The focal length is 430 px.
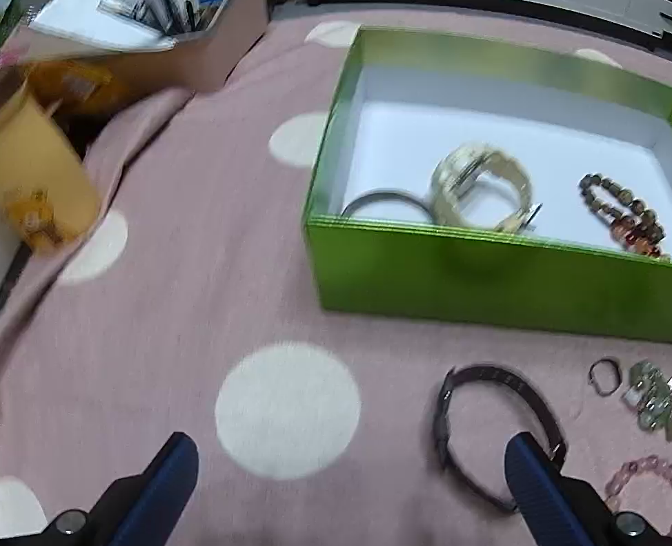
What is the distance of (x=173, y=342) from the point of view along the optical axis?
0.726 feet

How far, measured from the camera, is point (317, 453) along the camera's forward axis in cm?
18.3

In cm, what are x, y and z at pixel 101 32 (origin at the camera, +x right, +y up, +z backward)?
(-18.6, 19.7, -26.1)

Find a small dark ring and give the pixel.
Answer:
(604, 376)

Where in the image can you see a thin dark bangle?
[385,203]

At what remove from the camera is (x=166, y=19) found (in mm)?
335

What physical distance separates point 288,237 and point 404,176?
0.292 feet

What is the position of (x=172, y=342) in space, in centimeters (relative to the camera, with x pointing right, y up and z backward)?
(-9.1, -3.7, -22.1)

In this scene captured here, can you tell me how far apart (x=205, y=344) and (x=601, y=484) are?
0.22m

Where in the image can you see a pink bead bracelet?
(657, 493)

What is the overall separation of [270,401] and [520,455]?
0.435 feet

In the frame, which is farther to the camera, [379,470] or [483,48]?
[483,48]

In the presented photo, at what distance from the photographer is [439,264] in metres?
0.18

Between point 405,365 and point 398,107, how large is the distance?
22.1 centimetres

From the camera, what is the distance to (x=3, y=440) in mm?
187

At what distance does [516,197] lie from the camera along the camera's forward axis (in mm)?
265

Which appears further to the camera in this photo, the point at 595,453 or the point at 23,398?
the point at 23,398

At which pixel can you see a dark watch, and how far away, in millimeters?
(495,428), 183 millimeters

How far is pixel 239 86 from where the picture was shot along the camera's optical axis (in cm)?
37.4

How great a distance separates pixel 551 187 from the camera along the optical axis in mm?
270

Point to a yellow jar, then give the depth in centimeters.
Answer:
(26, 159), 21.5 centimeters

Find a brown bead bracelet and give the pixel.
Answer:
(623, 214)
